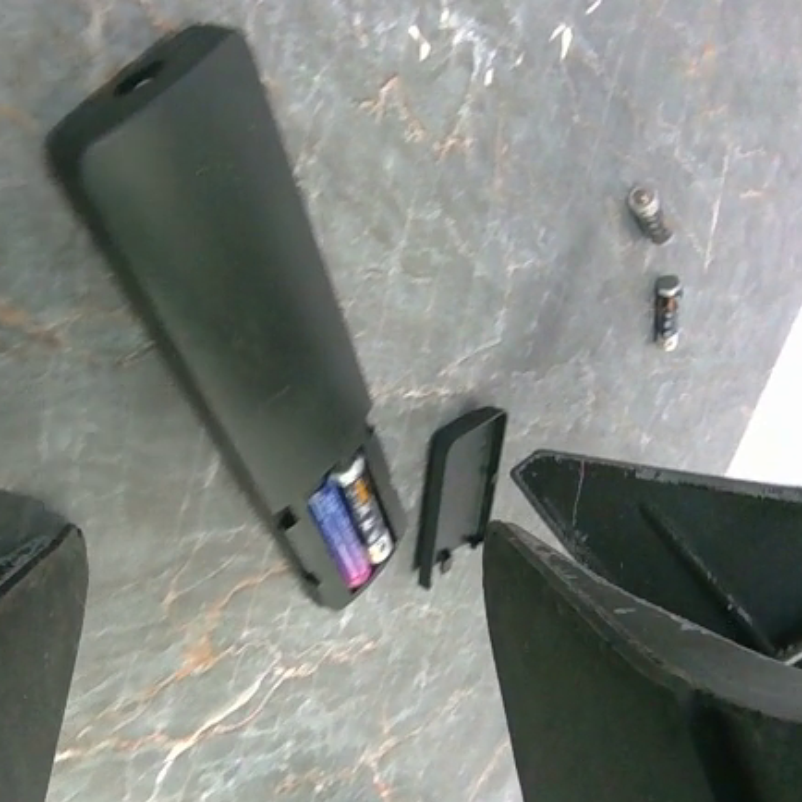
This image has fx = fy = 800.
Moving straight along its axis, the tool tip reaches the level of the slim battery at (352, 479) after 3.9 cm.
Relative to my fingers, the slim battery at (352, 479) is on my right.
